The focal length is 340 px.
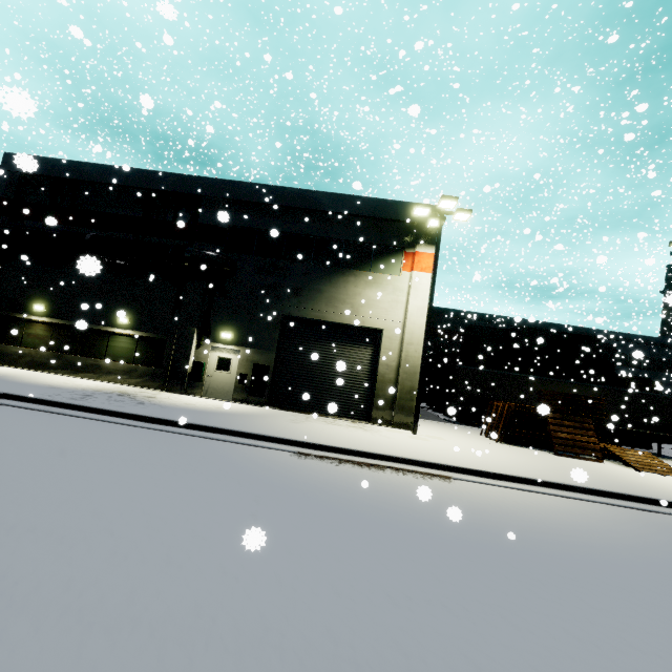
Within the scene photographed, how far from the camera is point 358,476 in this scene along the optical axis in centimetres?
804

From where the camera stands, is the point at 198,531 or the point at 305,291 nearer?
the point at 198,531

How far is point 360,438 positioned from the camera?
11375mm

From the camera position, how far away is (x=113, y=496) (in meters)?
5.16

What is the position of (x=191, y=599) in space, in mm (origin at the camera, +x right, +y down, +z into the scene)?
(-1413, 2575, 3289)

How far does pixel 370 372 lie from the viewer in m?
16.5

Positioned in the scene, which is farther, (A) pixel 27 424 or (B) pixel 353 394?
(B) pixel 353 394

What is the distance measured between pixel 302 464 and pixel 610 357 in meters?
32.1

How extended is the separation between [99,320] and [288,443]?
13.4 m

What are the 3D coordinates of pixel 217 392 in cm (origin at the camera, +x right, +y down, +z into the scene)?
(-576, 274, 1639)

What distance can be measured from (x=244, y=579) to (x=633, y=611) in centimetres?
483

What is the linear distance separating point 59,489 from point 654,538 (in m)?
11.1

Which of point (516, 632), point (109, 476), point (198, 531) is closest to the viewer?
point (516, 632)

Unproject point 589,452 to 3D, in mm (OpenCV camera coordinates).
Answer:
(10625, 4861, 14078)

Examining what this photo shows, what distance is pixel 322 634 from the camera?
3.11m

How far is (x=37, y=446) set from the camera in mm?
6809

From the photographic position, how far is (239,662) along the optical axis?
8.83ft

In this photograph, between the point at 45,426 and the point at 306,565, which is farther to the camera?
the point at 45,426

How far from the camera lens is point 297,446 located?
964 cm

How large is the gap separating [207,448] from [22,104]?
832 cm

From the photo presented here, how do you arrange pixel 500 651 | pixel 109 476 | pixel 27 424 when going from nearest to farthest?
pixel 500 651
pixel 109 476
pixel 27 424

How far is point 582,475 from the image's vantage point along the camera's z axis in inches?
139

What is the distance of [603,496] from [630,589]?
5555 millimetres
